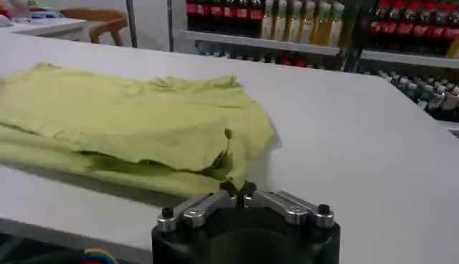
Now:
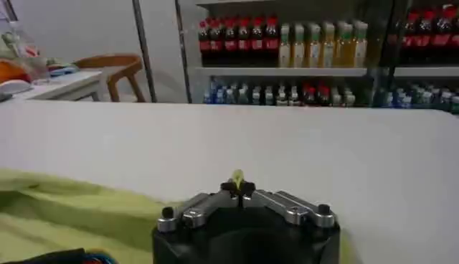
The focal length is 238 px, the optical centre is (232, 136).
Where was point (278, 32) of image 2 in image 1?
[263, 4]
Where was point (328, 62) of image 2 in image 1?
[306, 39]
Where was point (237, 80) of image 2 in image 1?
[220, 48]
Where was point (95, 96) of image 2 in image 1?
hidden
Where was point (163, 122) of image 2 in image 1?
[145, 62]
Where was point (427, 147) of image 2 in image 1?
[358, 96]
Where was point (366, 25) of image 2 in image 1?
[343, 6]
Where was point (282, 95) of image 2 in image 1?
hidden
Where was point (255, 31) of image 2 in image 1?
[241, 0]
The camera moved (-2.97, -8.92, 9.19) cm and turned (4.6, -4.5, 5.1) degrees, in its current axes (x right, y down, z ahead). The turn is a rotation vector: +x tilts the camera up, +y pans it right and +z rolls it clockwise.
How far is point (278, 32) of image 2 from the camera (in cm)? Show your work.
In image 1: (263, 4)
Lens distortion: small
Without the rotation = (263, 4) rotated by (-4.6, 4.5, -5.1) degrees = (270, 24)
Shift in x = 270 − 278 = -8 px, too small to triangulate
Estimated depth ≈ 121.2 cm
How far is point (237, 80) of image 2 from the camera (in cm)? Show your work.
In image 1: (220, 48)
Lens distortion: small
Without the rotation = (220, 48) rotated by (-4.6, 4.5, -5.1) degrees = (232, 70)
Shift in y = 70 − 80 = -10 px
Pixels from centre = 70 − 136 = -66 px
Depth = (focal length × move down − pixels from centre × move ahead) ÷ shift = (238 × (-8.92) − (-66) × 9.19) ÷ (-10) = (-2122.96 − (-606.54)) ÷ (-10) = -1516.42 ÷ (-10) = 151.6 cm
